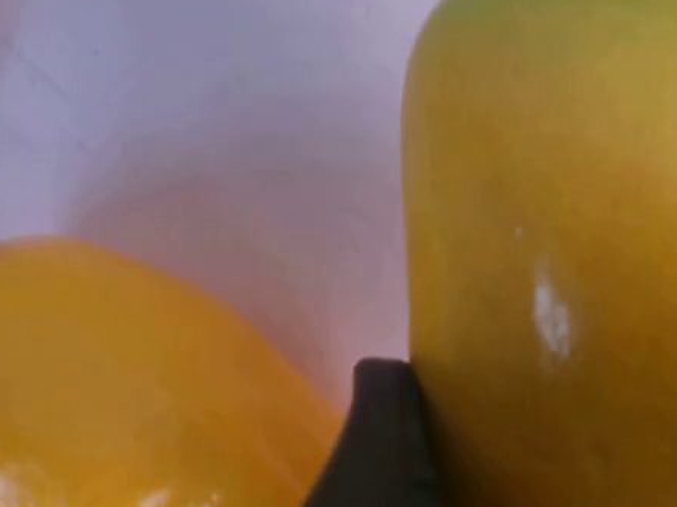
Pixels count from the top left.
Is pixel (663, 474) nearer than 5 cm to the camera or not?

No.

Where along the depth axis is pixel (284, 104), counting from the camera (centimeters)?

The depth is 18.1 cm.

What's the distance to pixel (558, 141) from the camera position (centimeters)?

Approximately 9.1 cm.

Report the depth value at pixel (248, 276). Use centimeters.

Roughly 19.2 cm from the viewpoint.

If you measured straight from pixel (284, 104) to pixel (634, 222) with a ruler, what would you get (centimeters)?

My estimate is 10.5 cm.

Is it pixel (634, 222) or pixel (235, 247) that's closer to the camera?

It looks like pixel (634, 222) is nearer.

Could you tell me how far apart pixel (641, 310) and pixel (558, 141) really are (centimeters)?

About 1.8 cm, straight-line.

